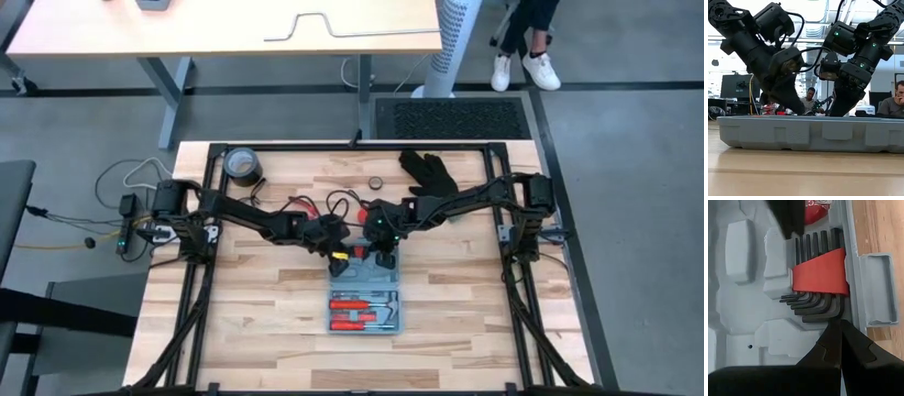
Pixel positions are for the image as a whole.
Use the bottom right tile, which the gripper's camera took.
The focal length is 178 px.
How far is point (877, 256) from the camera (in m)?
0.100
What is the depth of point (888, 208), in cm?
12.1
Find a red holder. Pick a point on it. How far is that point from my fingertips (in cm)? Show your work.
Where the fingertips would meet: at (842, 328), depth ≈ 10.9 cm
Red holder: at (816, 271), depth ≈ 10.6 cm
Forward = object depth - fingertip depth = 10.6 - 10.9 = -0.3 cm
Right of the fingertips ≈ -1.5 cm
Down from the fingertips ≈ -3.5 cm
Distance = √(forward² + right² + down²) = √((-0.3)² + (-1.5)² + (-3.5)²) = 3.8 cm
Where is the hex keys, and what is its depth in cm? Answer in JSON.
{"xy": [809, 240], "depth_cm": 11.5}
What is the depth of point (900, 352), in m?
0.108
